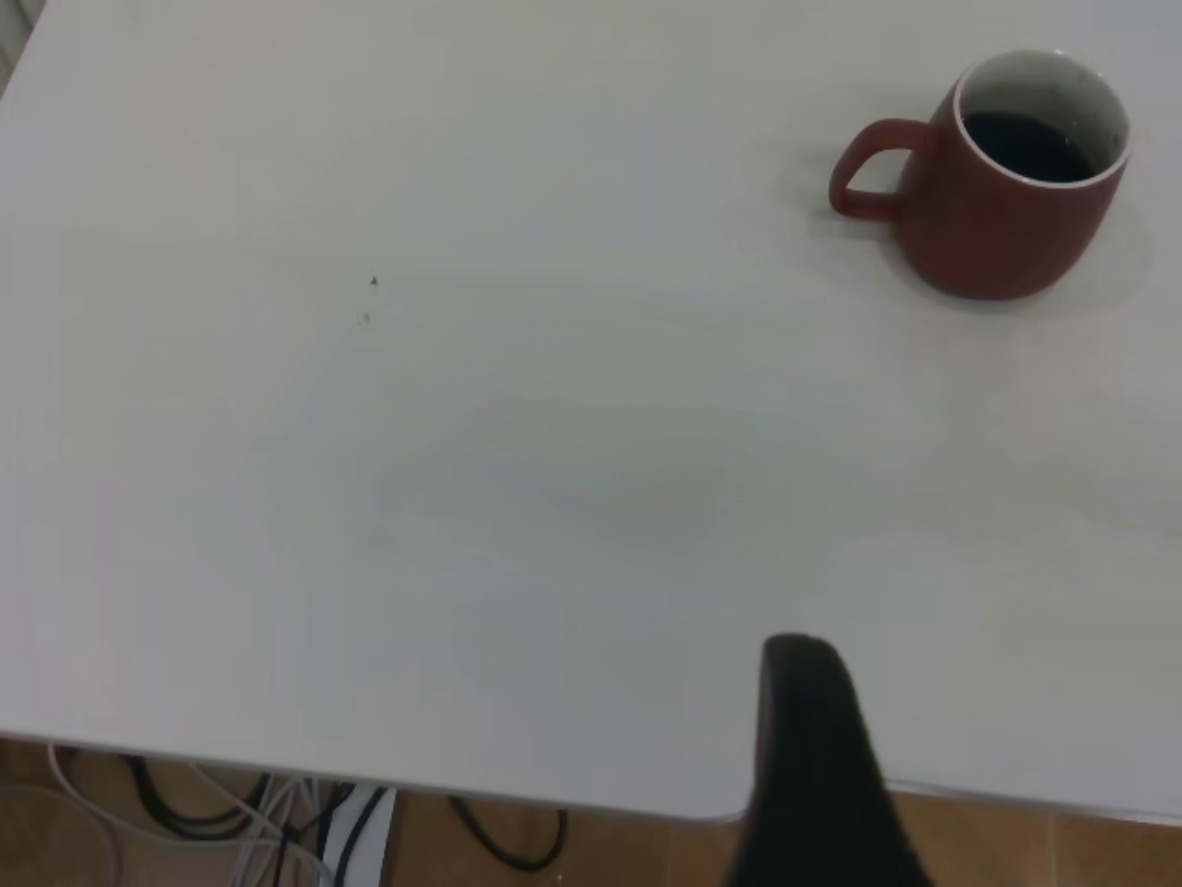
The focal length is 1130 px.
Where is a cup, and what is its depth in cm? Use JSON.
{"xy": [1007, 176], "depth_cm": 47.6}
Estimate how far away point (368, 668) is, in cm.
47.2
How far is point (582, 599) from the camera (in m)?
0.486
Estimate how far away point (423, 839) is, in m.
1.465
